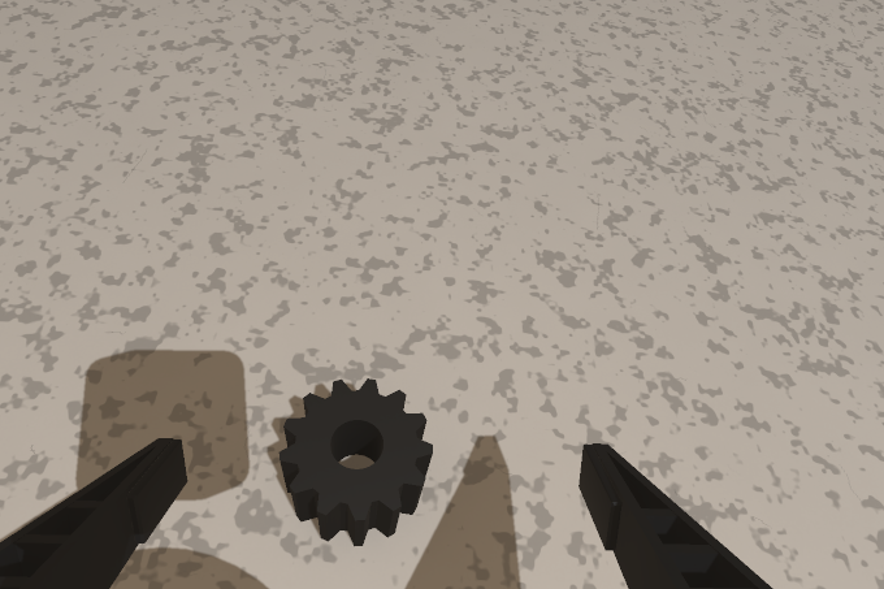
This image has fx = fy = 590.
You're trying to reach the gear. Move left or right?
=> I'm going with left.
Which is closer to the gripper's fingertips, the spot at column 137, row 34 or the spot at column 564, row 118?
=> It would be the spot at column 564, row 118.
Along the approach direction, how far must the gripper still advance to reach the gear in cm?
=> 2.8 centimetres more.
